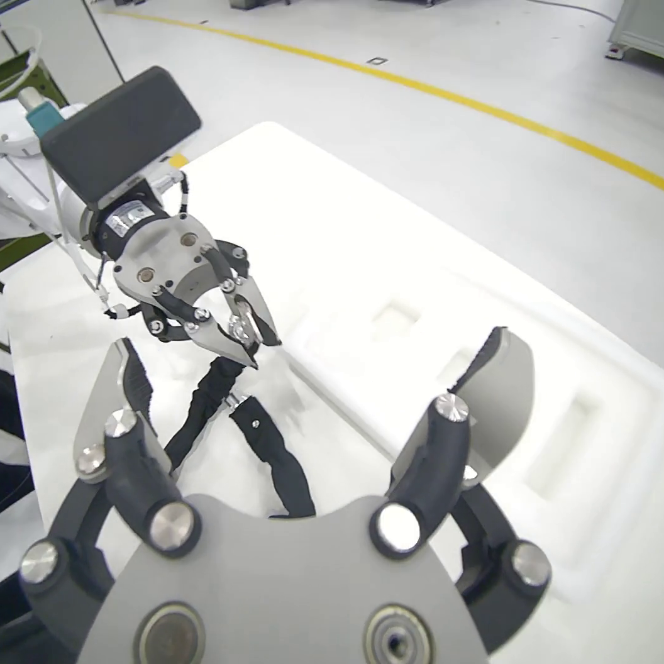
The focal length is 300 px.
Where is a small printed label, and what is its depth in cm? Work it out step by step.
Pixel: (131, 213)
Edge pixels: (112, 228), (144, 204)
Apparent size = sqrt((144 - 112)^2 + (228 - 204)^2) = 40 px
Actual size ≈ 2.9 cm
Distance = focal length * actual size / apparent size = 300 * 2.9 / 40 = 21.8 cm
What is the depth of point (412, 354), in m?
0.287
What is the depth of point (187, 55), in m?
2.786
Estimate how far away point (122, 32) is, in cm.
360.6
